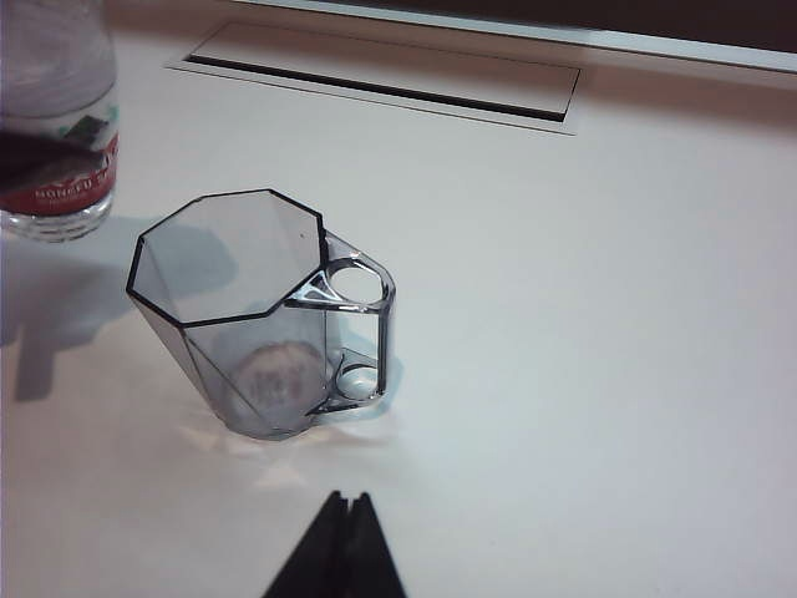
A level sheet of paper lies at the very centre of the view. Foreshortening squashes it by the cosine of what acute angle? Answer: 41°.
